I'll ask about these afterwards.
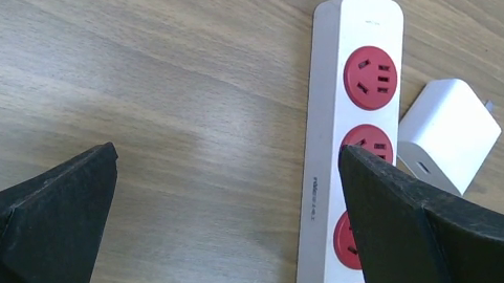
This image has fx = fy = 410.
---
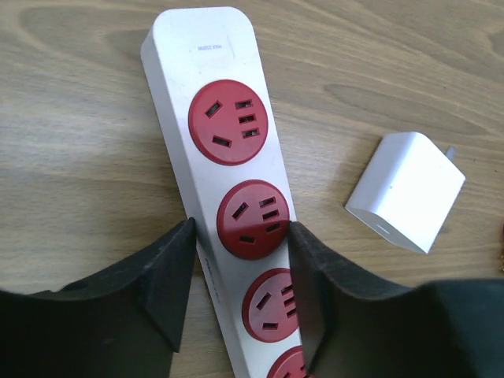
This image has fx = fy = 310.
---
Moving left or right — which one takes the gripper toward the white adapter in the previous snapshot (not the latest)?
Right.
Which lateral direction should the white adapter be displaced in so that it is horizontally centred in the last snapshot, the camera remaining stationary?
Left.
